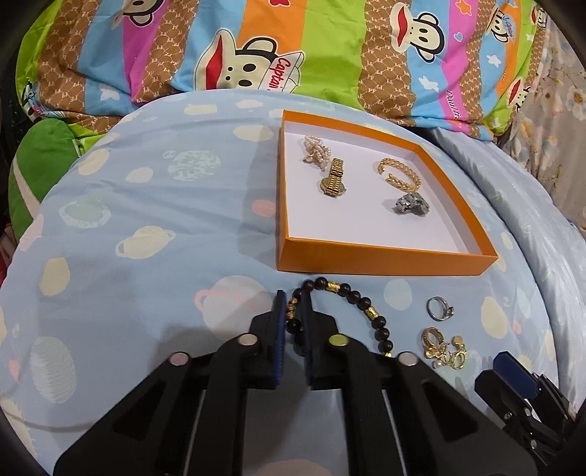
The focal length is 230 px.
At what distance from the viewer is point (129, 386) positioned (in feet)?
0.242

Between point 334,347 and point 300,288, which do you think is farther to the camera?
point 300,288

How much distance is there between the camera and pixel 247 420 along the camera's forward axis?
8.0 cm

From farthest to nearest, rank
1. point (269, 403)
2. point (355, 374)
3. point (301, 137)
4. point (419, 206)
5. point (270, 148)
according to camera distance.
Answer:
point (301, 137) → point (270, 148) → point (419, 206) → point (269, 403) → point (355, 374)

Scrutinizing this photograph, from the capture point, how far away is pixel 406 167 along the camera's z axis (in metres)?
0.257

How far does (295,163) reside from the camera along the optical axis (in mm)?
216

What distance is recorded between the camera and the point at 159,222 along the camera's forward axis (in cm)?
14.3

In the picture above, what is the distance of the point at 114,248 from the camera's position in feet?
0.395

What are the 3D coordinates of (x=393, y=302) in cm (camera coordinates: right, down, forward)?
(6.7, 4.3, 13.7)

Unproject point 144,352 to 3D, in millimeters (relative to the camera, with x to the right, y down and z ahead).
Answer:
(-78, 61, 88)

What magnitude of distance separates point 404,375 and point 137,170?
9.67 inches

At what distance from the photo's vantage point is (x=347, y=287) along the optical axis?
0.134 metres

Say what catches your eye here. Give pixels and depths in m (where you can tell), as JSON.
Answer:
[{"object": "black-and-gold bead bracelet", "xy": [361, 302]}, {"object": "silver watch", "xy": [409, 205], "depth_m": 0.192}, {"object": "gold chain bracelet", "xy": [399, 176]}, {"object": "silver ring", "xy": [440, 308]}, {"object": "orange box", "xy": [370, 256], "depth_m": 0.127}, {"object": "colourful monkey-print quilt", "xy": [256, 48], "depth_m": 0.323}]

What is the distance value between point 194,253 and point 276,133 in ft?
0.617

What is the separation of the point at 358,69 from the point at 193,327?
0.545 m

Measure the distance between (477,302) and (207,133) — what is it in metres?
0.334

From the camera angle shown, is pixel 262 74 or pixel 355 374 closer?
pixel 355 374

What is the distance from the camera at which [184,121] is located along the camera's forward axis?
244mm
